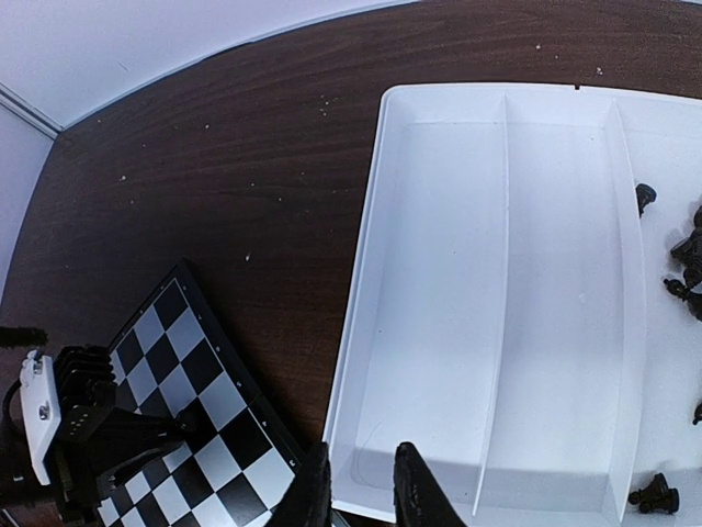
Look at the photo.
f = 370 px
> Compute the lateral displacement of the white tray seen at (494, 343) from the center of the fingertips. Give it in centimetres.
Lining my fingers up with the white tray seen at (494, 343) takes a sideways move of 7.9 cm right.
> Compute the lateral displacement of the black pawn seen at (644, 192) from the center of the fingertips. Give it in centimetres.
Lining my fingers up with the black pawn seen at (644, 192) takes a sideways move of 18.4 cm right.
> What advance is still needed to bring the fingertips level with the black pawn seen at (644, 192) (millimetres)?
In the pointing direction, the distance still to close between the jaws and the black pawn seen at (644, 192) is 128 mm.
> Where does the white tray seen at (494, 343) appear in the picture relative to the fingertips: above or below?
In the picture, the white tray seen at (494, 343) is above the fingertips.
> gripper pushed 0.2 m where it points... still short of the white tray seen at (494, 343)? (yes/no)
No
